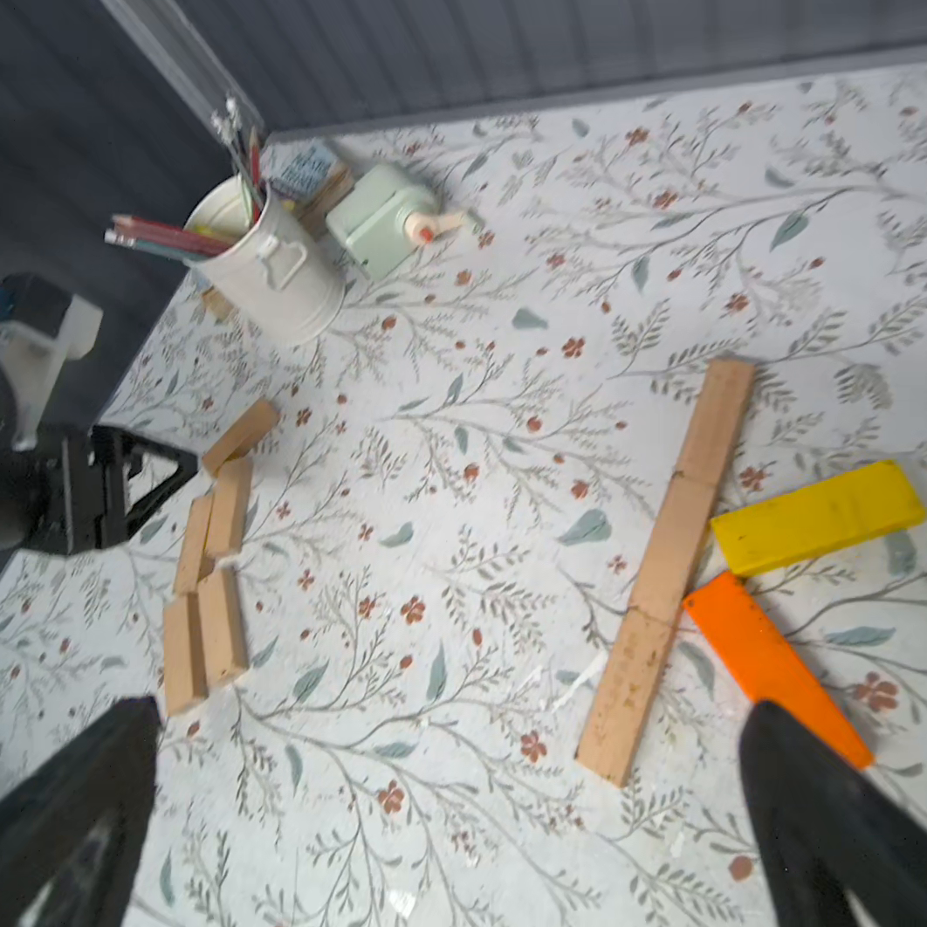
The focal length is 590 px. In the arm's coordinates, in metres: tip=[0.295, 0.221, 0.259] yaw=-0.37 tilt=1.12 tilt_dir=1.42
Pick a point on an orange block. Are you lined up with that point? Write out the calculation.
Orange block: pixel (775, 667)
Going straight down, the gripper lands at: (669, 809)
Gap right in the image: about 0.061 m
Gap up in the image: about 0.050 m
Image right, in the arm's axes = (cos(yaw), sin(yaw)) = (cos(-0.37), sin(-0.37)) = (0.932, -0.362)
Image up, in the arm's axes = (-sin(yaw), cos(yaw)) = (0.362, 0.932)
Move = gap right * image right + gap up * image up = 0.061 * (0.932, -0.362) + 0.050 * (0.362, 0.932) = (0.075, 0.025) m
Goal = tip + move = (0.295, 0.221) + (0.075, 0.025) = (0.370, 0.246) m
Distance to move = sqrt(0.075^2 + 0.025^2) = 0.079 m
Lined up (within 0.02 m)? 0.079 >= 0.02, so no
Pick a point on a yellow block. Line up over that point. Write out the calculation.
Yellow block: pixel (818, 517)
Going straight down, the gripper lands at: (669, 809)
Gap right in the image: about 0.097 m
Gap up in the image: about 0.114 m
Image right, in the arm's axes = (cos(yaw), sin(yaw)) = (cos(-0.37), sin(-0.37)) = (0.932, -0.362)
Image up, in the arm's axes = (-sin(yaw), cos(yaw)) = (0.362, 0.932)
Move = gap right * image right + gap up * image up = 0.097 * (0.932, -0.362) + 0.114 * (0.362, 0.932) = (0.132, 0.071) m
Goal = tip + move = (0.295, 0.221) + (0.132, 0.071) = (0.427, 0.292) m
Distance to move = sqrt(0.132^2 + 0.071^2) = 0.150 m
Lined up already (within 0.02 m)? 0.150 >= 0.02, so no
